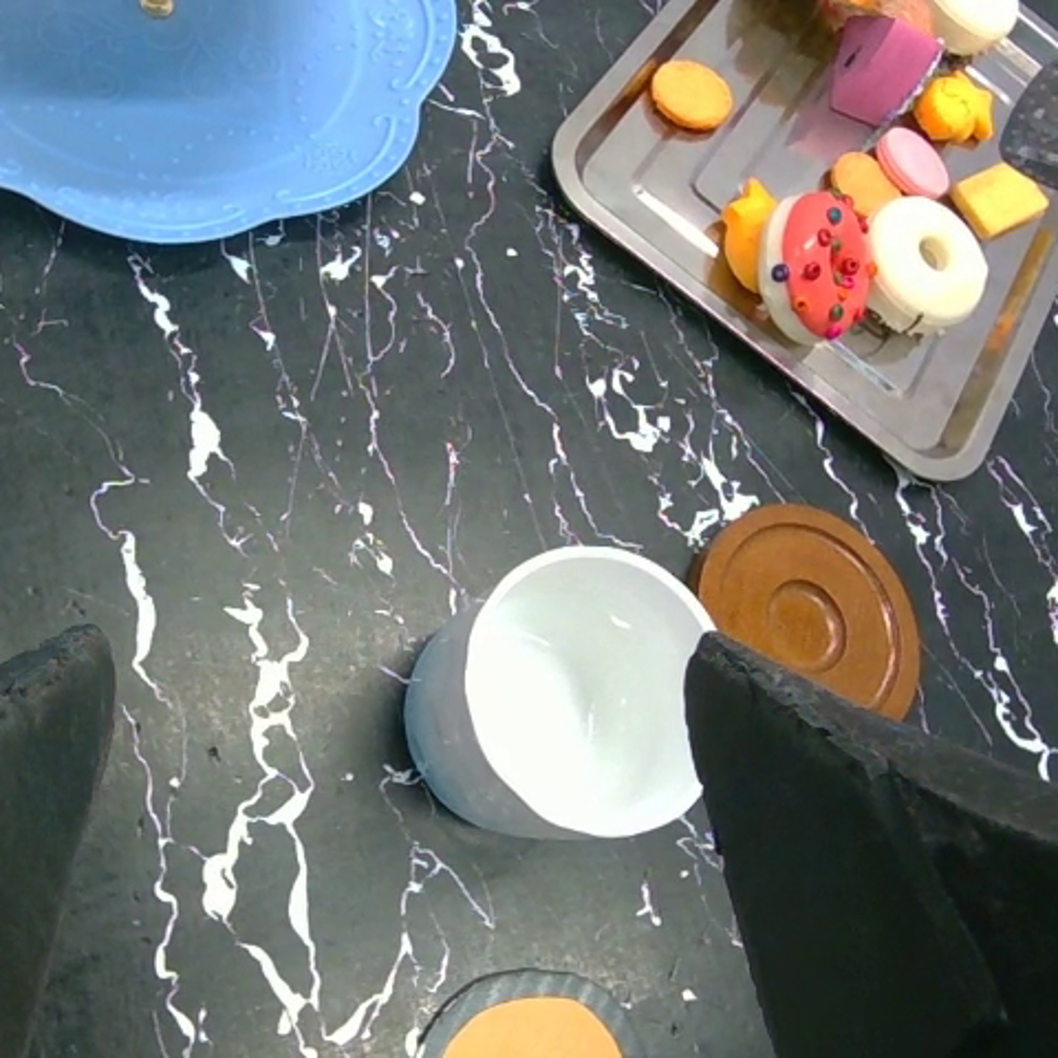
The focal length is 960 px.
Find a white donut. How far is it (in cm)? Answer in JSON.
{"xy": [926, 247], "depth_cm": 46.9}
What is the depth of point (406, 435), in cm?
39.1
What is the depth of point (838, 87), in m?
0.512
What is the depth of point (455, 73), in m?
0.457
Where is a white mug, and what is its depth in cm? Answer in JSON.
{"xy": [543, 699], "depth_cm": 32.3}
